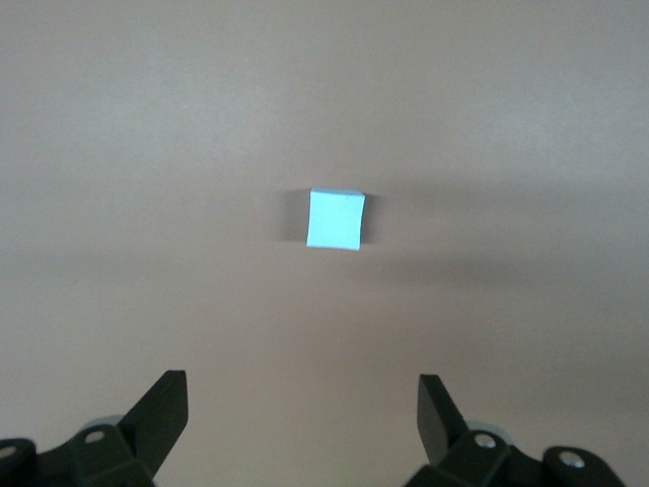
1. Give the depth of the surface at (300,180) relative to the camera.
Maybe 0.478m.
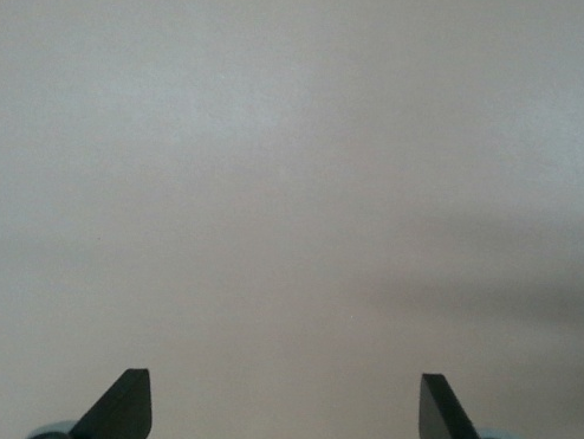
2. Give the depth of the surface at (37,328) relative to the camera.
Maybe 0.654m.
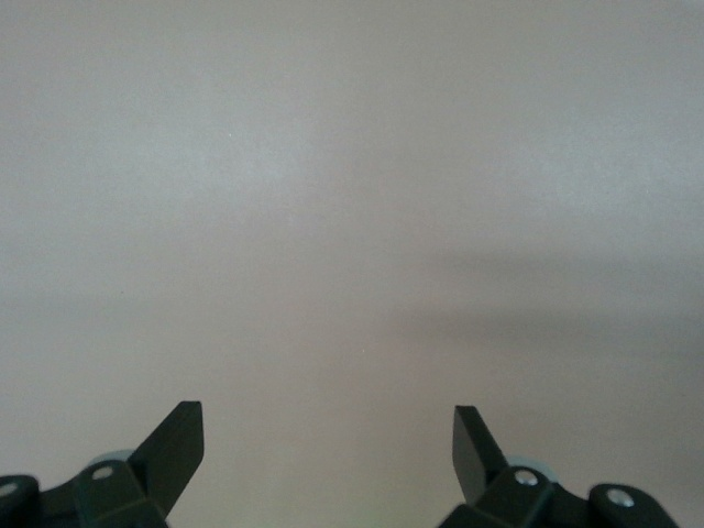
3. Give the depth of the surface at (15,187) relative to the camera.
Maybe 0.586m.
